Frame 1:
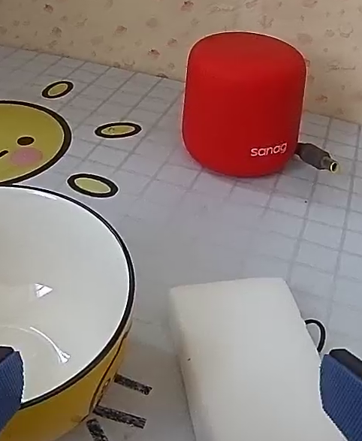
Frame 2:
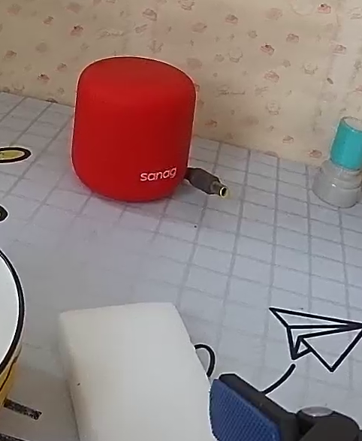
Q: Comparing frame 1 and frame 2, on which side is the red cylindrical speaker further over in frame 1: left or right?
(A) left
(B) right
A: (B) right
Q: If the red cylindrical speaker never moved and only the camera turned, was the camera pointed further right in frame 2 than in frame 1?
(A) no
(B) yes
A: (B) yes
